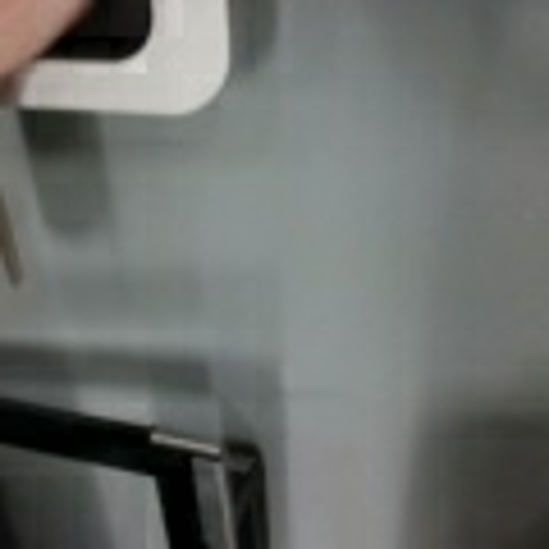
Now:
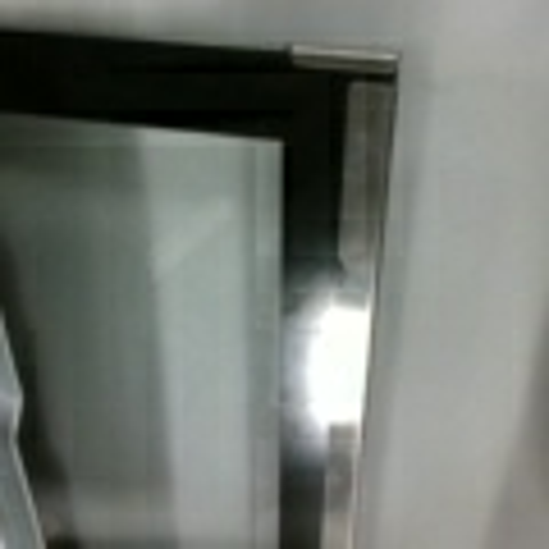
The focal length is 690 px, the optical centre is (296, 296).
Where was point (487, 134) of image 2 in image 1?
[334, 422]
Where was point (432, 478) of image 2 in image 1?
out of view
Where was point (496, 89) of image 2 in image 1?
[335, 397]
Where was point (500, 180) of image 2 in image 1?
[349, 449]
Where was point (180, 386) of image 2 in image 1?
out of view
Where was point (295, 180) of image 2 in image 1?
[172, 497]
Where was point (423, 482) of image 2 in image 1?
out of view
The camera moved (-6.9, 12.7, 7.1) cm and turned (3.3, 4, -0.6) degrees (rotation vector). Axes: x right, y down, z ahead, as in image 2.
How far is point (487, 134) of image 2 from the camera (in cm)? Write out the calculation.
Match in image 1: (334, 422)
Lens distortion: small
Without the rotation = (334, 422) rotated by (-3.3, -4, 0.6) degrees = (284, 464)
Parallax in y = 464 − 134 = 330 px
Pixels from centre = 464 − 296 = 168 px
Depth = (focal length × move down − pixels from centre × move ahead) ÷ parallax = (690 × 12.7 − 168 × 7.1) ÷ 330 = (8763 − 1192.8) ÷ 330 = 7570.2 ÷ 330 = 22.9 cm
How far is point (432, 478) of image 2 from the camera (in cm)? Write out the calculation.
Match in image 1: out of view, so can't triangulate
Estimated depth ≈ 30.9 cm
